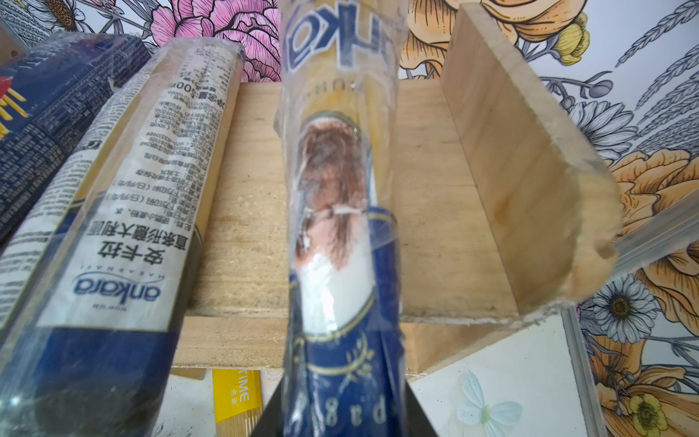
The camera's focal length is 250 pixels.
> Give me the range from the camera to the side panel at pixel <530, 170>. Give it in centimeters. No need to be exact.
11 centimeters
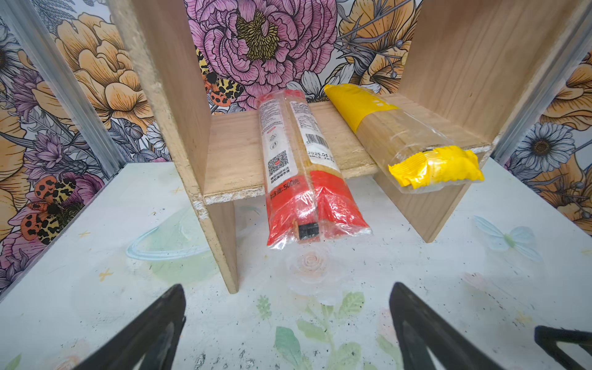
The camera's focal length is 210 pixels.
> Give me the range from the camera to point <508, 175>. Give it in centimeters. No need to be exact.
56 centimeters
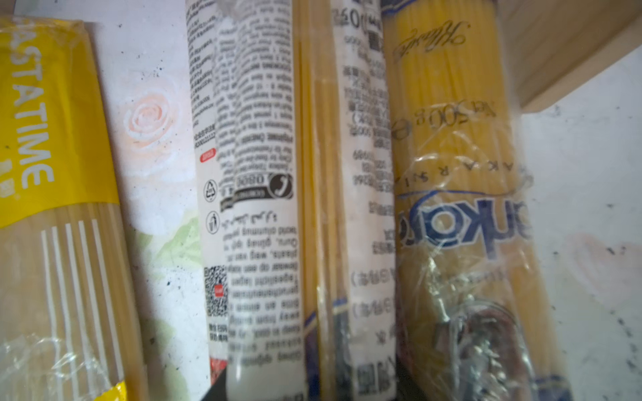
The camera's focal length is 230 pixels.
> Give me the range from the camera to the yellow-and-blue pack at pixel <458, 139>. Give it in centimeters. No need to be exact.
10 centimeters
